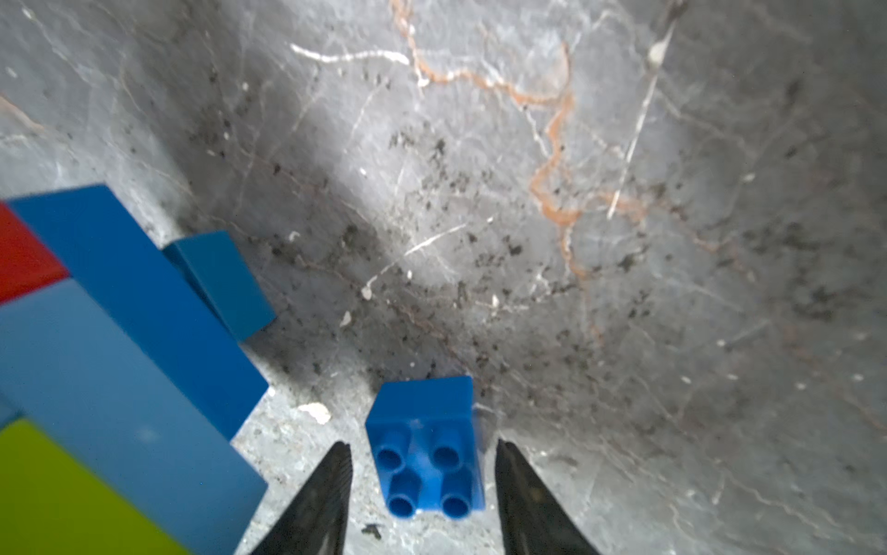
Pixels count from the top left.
Q1. what is distance of the blue brick at (420,422) to the camera
Answer in centimeters.
A1. About 8.7 cm.

Q2. Tell me the horizontal and vertical moves to align the end effector with the blue brick at (420,422). Answer in centimeters.
A2. Left by 0.3 cm and up by 1.5 cm.

